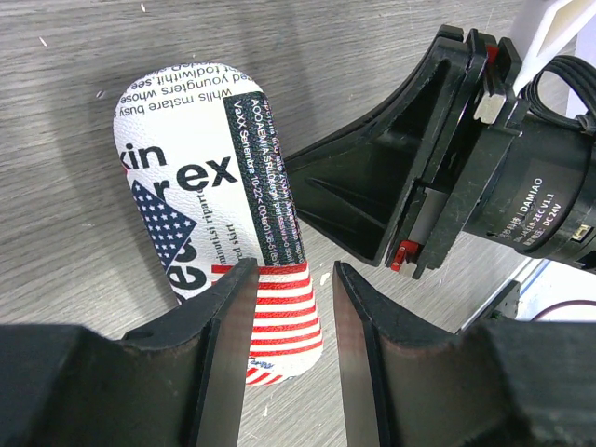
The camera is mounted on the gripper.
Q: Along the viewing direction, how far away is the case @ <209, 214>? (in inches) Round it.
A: Roughly 6 in from the viewpoint.
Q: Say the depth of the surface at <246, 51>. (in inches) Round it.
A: Roughly 8 in from the viewpoint.
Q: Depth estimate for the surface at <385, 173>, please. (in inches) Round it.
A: About 6 in from the camera.
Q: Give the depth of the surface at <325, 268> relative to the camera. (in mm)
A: The depth is 271 mm.
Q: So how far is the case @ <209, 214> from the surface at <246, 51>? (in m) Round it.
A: I get 0.10 m.
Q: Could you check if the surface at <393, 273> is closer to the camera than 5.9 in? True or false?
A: false
